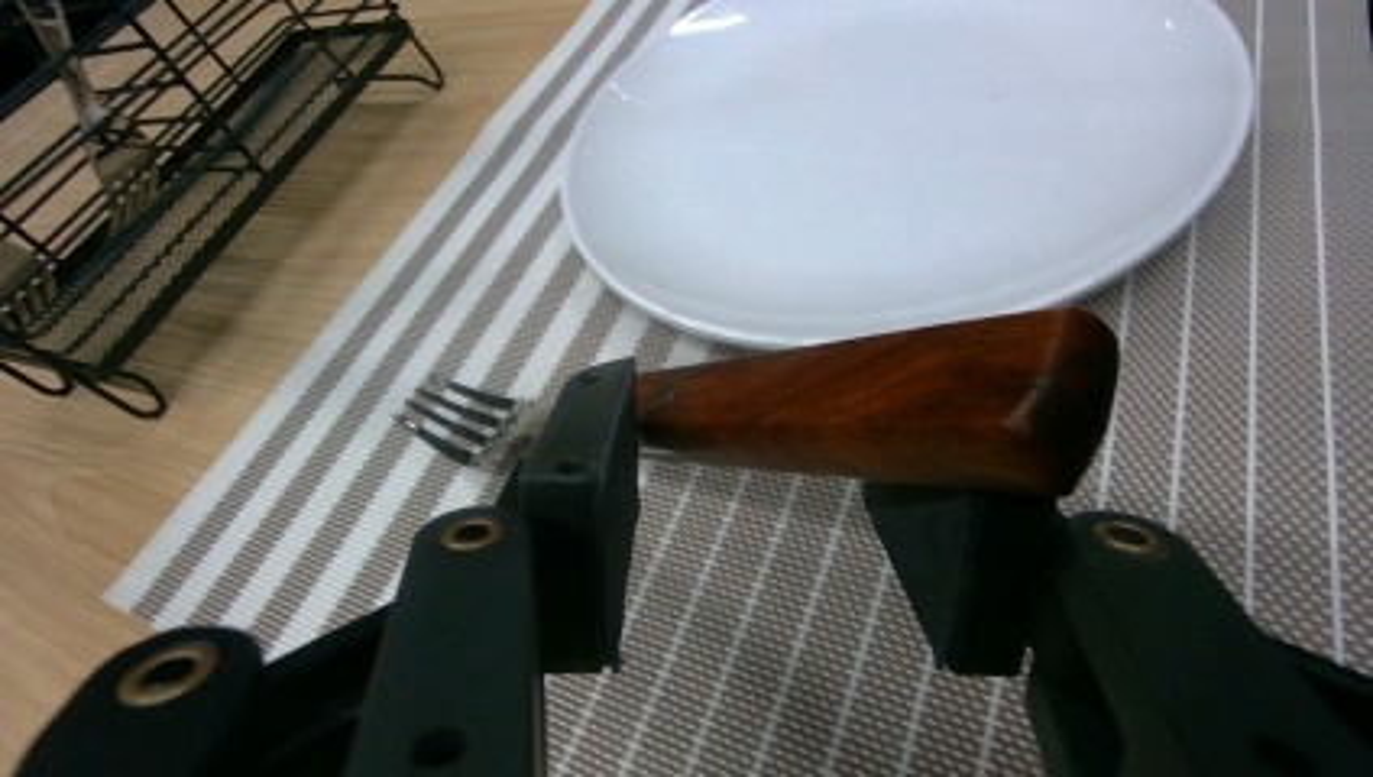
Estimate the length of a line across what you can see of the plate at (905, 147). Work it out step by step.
Actual span ≈ 18.6 cm
Edges: (561, 174), (1225, 174)
Span in the image = 1225 - 561 = 664 px
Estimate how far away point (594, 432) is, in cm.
8.8
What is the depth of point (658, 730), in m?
0.145
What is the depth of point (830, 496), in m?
0.165
